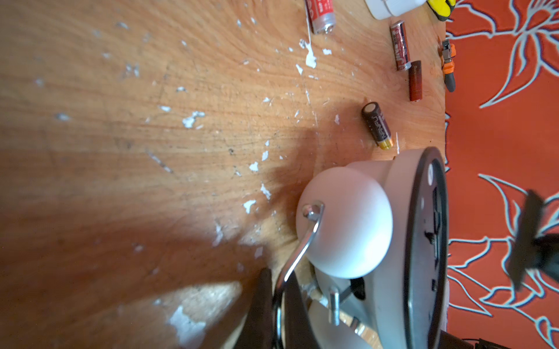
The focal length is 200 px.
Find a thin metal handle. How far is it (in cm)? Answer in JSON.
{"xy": [313, 211], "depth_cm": 8.9}
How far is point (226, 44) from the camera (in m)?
0.08
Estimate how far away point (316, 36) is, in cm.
12.4
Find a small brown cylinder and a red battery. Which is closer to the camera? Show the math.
Small brown cylinder: at (416, 83), depth ~ 26.5 cm
Red battery: at (319, 16), depth ~ 11.3 cm
Comparison: 11.3 < 26.5
Closer: red battery
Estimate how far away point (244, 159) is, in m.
0.09
